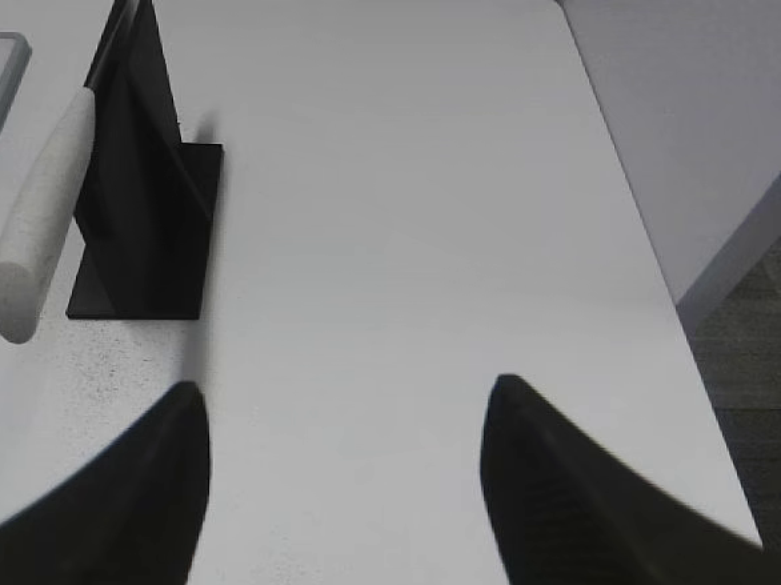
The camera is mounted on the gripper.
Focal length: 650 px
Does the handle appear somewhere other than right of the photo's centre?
yes

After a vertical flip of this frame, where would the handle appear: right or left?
left

